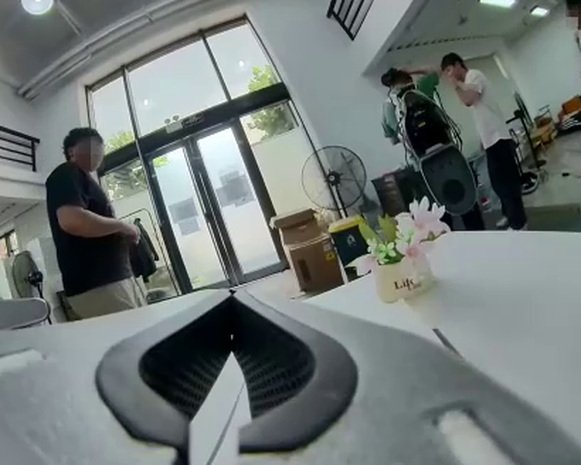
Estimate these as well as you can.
Measured from the camera, the spot at (336,219) is three hundred fifteen centimetres away.
Between the spot at (238,126) and the spot at (335,254), the one closer to the camera is the spot at (335,254).
The segment joining the spot at (335,254) and the spot at (248,54) has a length of three hundred thirty-six centimetres.
The depth of the spot at (170,133) is two hundred sixty-eight centimetres.
